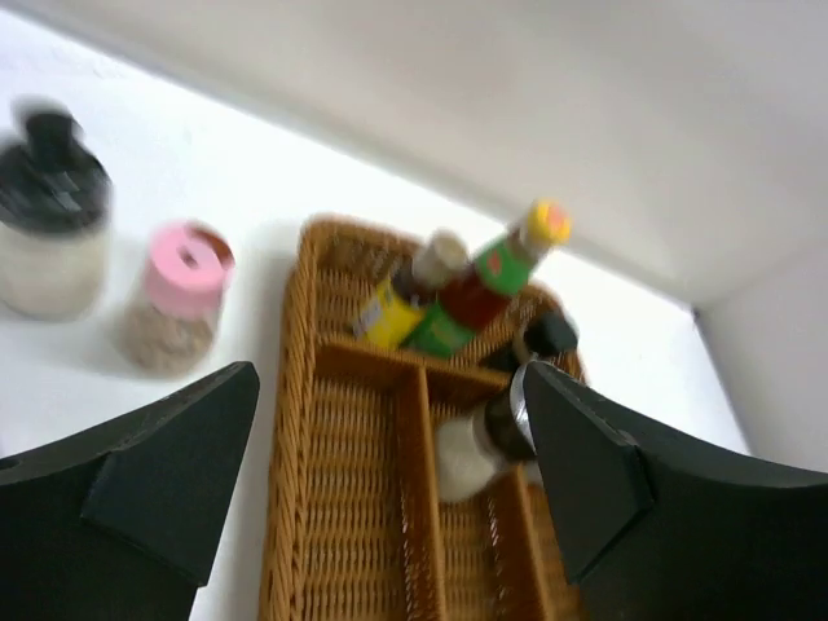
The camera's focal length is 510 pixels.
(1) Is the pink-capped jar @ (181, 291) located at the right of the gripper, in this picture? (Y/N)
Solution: N.
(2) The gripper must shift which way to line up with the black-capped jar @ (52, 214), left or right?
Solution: left
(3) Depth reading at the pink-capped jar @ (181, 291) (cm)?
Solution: 28.1
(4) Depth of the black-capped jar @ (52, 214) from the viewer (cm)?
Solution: 26.2
